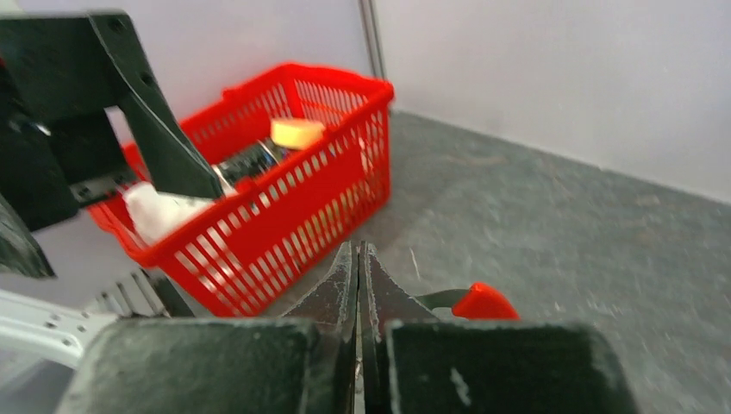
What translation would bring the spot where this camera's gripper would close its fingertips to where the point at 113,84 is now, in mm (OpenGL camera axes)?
(-135, 85, -52)

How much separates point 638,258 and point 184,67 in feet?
2.667

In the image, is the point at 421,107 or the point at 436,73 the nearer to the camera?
the point at 436,73

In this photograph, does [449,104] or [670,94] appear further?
[449,104]

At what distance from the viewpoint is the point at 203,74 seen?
692mm

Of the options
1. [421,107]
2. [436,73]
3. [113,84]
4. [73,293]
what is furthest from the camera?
[421,107]

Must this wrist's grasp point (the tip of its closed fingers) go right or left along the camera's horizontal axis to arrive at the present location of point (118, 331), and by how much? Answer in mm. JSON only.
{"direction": "left", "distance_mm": 21}

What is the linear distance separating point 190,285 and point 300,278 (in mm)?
202

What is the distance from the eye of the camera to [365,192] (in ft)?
2.200

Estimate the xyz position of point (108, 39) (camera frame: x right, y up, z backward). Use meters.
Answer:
(-0.134, 0.088, -0.193)

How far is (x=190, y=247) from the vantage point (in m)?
0.454

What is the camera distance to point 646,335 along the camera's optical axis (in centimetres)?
46.9

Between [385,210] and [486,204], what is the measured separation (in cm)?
19.1

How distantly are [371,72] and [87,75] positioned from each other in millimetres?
856

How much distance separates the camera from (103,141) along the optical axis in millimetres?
220

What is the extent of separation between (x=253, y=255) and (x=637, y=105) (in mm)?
668

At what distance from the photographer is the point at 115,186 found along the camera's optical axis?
0.729ft

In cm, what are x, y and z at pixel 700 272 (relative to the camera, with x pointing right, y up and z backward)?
(47.2, -9.0, -51.7)

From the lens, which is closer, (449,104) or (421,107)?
(449,104)

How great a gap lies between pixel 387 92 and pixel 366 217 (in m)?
0.244

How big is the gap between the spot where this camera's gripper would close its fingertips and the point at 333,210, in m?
0.477

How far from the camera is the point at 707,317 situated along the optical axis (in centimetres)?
47.1

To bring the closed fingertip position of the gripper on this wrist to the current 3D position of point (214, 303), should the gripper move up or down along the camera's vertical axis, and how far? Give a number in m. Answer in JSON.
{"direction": "down", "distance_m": 0.117}

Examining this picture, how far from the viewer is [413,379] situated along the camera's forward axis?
0.031 metres

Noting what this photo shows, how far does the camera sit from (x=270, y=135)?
0.795 metres

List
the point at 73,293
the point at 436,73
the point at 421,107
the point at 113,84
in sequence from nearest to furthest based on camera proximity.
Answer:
the point at 113,84, the point at 73,293, the point at 436,73, the point at 421,107

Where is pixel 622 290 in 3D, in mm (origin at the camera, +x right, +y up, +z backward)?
(366, -116, -520)
